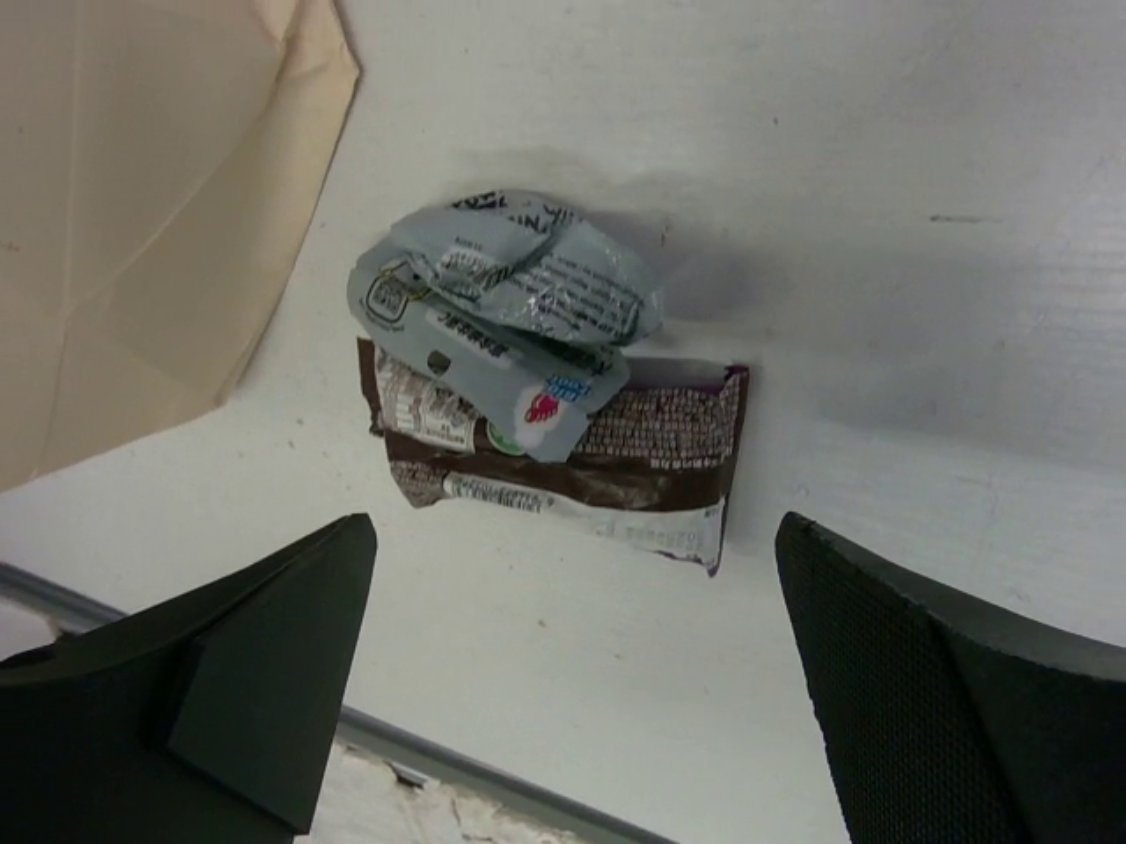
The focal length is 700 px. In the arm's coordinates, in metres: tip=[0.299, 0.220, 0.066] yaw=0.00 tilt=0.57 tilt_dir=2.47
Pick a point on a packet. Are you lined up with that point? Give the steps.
Packet: at (646, 475)
Spot straight below the gripper: (627, 447)
Offset right in the picture ≈ 0.006 m
Offset up in the picture ≈ -0.006 m
Picture right, in the arm's axes = (cos(yaw), sin(yaw)) = (cos(0.00), sin(0.00)) = (1.000, 0.000)
Picture up, in the arm's axes = (-sin(yaw), cos(yaw)) = (0.000, 1.000)
Move = offset right × picture right + offset up × picture up = 0.006 × (1.000, 0.000) + (-0.006) × (0.000, 1.000) = (0.006, -0.006) m
New position = tip + move = (0.299, 0.220) + (0.006, -0.006) = (0.305, 0.214) m
Length of the move = √(0.006² + (-0.006)²) = 0.008 m
Lined up (within 0.02 m)? 0.008 < 0.02, so yes
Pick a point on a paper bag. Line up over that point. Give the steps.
Paper bag: at (169, 127)
Spot straight below the gripper: (627, 447)
Offset right in the picture ≈ -0.111 m
Offset up in the picture ≈ 0.072 m
Picture right, in the arm's axes = (cos(yaw), sin(yaw)) = (cos(0.00), sin(0.00)) = (1.000, 0.000)
Picture up, in the arm's axes = (-sin(yaw), cos(yaw)) = (0.000, 1.000)
Move = offset right × picture right + offset up × picture up = -0.111 × (1.000, 0.000) + 0.072 × (0.000, 1.000) = (-0.111, 0.072) m
New position = tip + move = (0.299, 0.220) + (-0.111, 0.072) = (0.188, 0.292) m
Length of the move = √((-0.111)² + 0.072²) = 0.132 m
Lined up before moving (within 0.02 m)? 0.132 ≥ 0.02, so no
